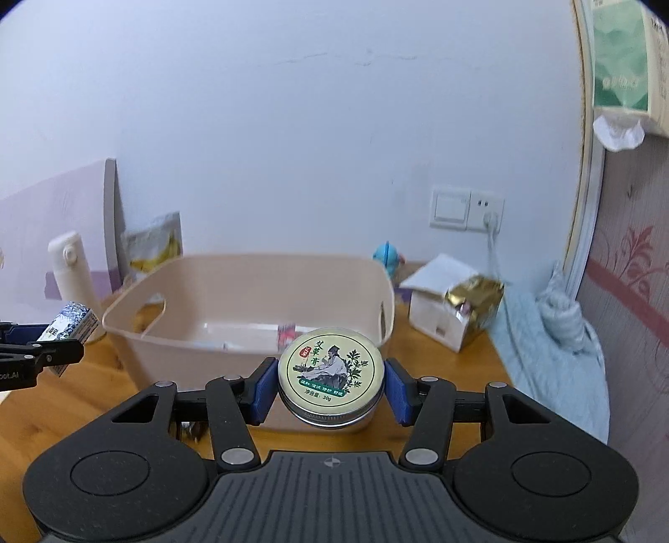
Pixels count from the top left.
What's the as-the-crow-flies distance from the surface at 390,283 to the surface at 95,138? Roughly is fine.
86 cm.

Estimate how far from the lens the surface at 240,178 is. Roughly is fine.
64 cm.

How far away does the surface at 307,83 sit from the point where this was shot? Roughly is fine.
54 cm.

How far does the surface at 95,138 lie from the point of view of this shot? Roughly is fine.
59 cm.

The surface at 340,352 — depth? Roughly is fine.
13 cm.

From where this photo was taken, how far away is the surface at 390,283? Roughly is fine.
33 cm.

